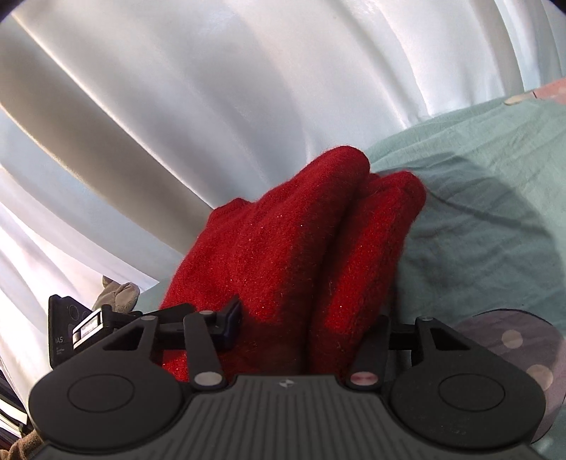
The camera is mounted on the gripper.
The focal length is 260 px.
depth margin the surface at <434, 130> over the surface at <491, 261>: 5.2 inches
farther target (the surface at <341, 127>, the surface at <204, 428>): the surface at <341, 127>
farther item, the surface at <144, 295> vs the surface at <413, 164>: the surface at <144, 295>
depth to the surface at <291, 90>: 11.2 inches
